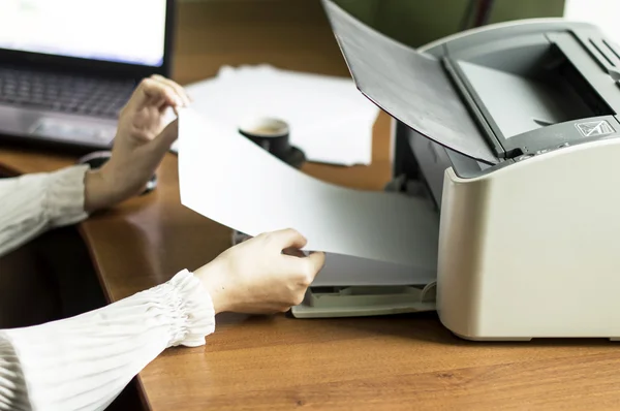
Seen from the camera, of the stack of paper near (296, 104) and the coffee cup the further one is the stack of paper.
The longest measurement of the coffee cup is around 8 centimetres.
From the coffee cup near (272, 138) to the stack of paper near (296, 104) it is 27 centimetres.
